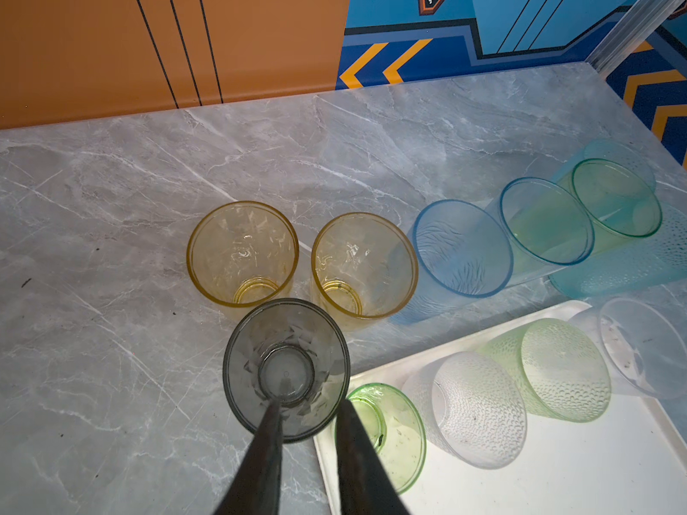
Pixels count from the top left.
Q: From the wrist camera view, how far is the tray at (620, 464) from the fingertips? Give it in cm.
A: 42.2
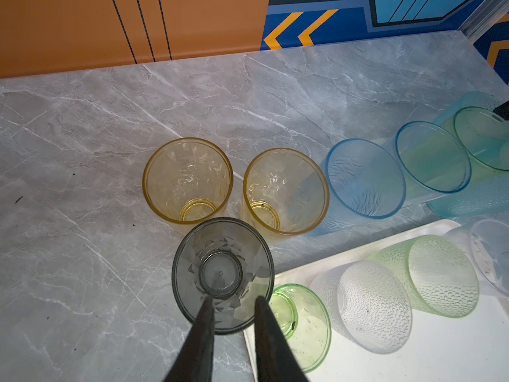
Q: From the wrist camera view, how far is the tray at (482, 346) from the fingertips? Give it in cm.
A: 42.4
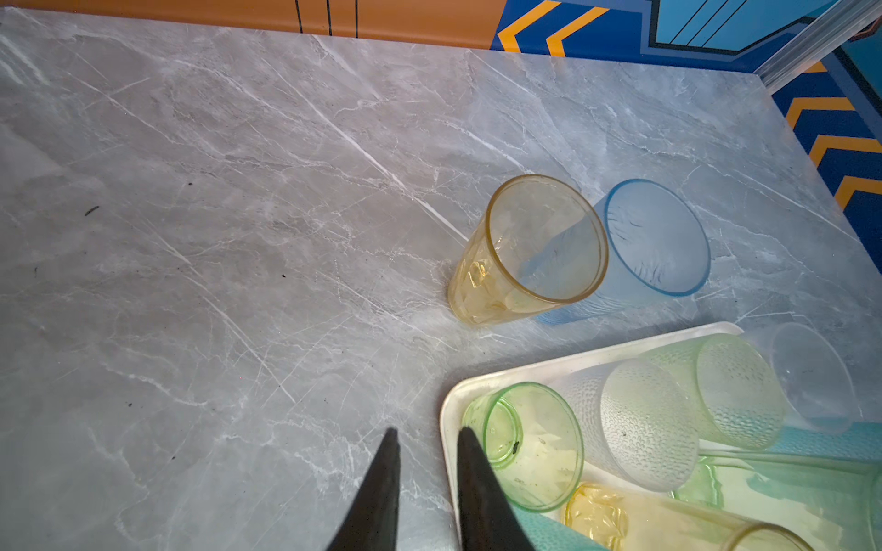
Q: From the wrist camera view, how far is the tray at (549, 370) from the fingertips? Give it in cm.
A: 24.6
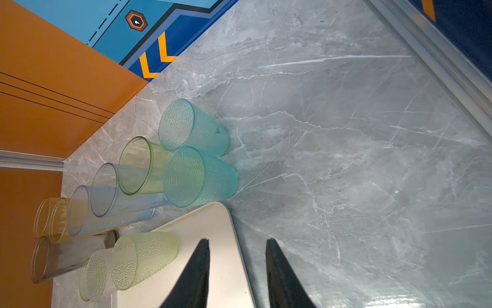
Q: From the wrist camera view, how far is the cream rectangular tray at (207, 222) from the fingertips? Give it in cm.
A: 26.6
